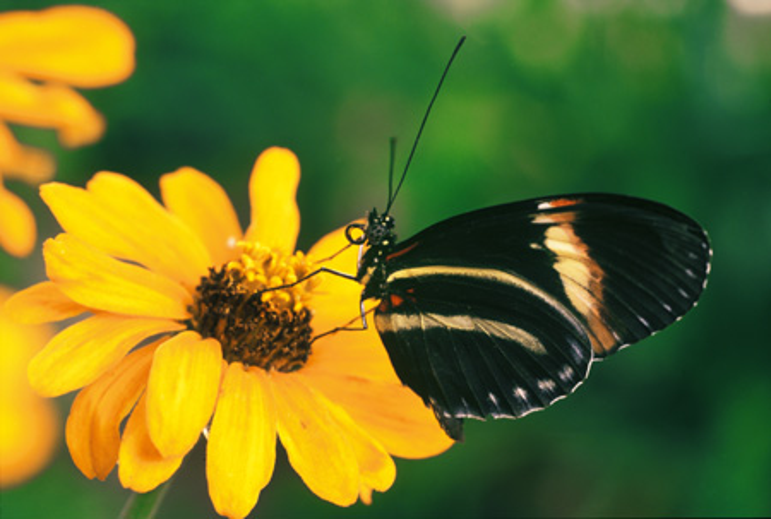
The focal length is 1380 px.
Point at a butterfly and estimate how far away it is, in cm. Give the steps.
Pixel: (523, 293)
Opposite edges: (365, 324), (708, 259)
Size in the image = sqrt((708 - 365)**2 + (324 - 259)**2) = 349 px
True size ~ 3.8 cm
Distance from the camera = focal length * true size / size in the image = 1380 * 3.8 / 349 = 15.0 cm
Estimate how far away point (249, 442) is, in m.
0.12
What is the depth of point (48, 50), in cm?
12.9
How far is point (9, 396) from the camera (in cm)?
17.1
